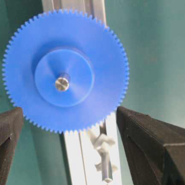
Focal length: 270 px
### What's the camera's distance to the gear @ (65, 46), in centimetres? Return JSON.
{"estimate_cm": 24.0}

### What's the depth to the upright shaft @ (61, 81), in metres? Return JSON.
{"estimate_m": 0.228}

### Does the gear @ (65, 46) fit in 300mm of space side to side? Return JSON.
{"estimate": true}

